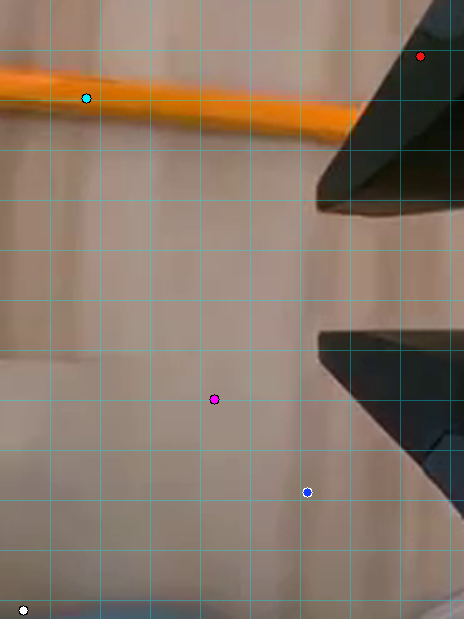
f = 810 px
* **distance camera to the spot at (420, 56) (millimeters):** 77
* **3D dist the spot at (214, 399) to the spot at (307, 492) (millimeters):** 35
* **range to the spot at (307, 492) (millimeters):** 199
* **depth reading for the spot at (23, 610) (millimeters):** 179
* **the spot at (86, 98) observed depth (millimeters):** 168
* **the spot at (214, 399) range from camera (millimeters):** 189
